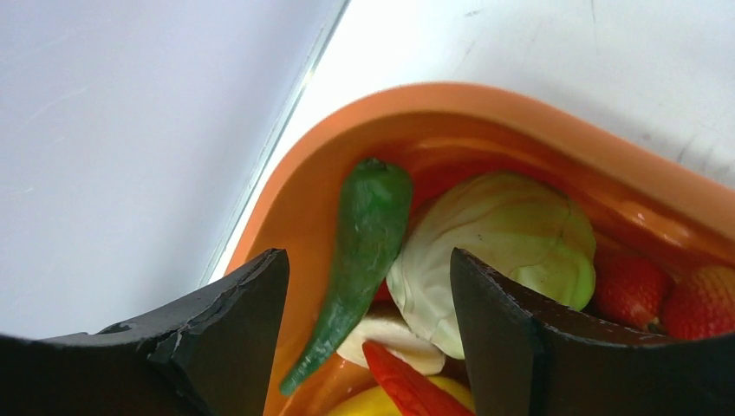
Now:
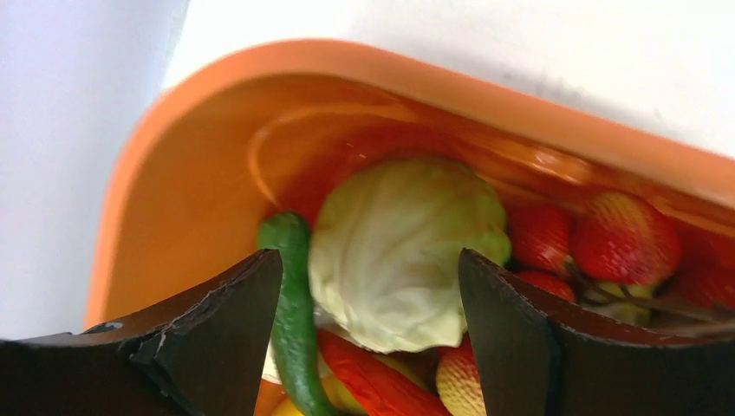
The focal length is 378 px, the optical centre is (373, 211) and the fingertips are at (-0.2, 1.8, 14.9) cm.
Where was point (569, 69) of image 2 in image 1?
[722, 140]
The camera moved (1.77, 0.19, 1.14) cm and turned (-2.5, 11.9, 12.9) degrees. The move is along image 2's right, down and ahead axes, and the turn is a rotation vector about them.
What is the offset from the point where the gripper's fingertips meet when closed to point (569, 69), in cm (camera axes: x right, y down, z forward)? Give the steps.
In image 1: (722, 140)
Lens distortion: too large to triangulate
Depth by eye ≈ 21.2 cm
Right of the camera ≈ 11.1 cm
Down from the camera ≈ -8.1 cm
Offset = (right, down, depth) − fingertips = (11.1, -8.1, 21.2) − (-0.2, 1.8, 14.9) = (11.3, -9.9, 6.3) cm
Between the fingers? no
